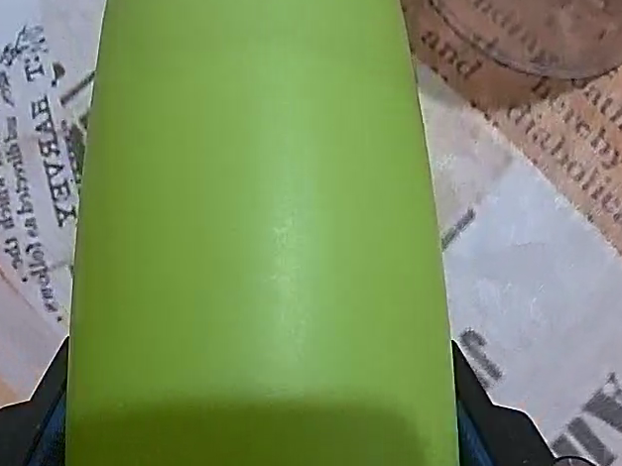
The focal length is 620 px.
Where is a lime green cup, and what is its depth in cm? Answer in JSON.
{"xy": [263, 450], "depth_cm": 7.0}
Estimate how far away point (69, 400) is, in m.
0.09
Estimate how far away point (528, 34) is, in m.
0.14
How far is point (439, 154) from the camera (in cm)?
14.7
